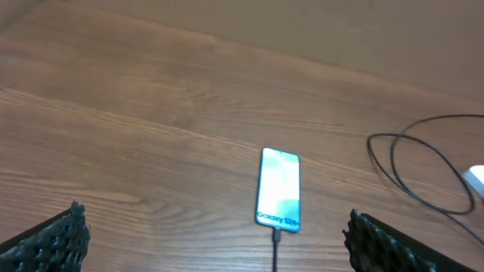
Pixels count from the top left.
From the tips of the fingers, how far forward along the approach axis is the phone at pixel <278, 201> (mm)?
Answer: 300 millimeters along the approach axis.
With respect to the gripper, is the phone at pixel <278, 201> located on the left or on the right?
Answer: I'm going with right.
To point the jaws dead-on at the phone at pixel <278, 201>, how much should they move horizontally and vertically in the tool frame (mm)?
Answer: The gripper should go 102 millimeters to the right and 252 millimeters down.
